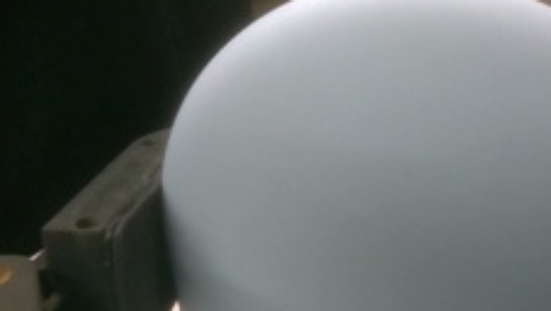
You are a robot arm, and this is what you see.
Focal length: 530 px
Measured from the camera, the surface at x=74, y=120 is 1.4 meters away.
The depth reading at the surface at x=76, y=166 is 1.4 meters.
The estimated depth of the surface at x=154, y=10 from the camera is 1.4 meters.
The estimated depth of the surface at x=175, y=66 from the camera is 1.4 meters.
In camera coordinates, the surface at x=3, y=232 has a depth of 1.3 meters.
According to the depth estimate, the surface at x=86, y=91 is 1.4 meters from the camera.
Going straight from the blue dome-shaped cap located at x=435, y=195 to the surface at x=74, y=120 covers 1.4 meters.
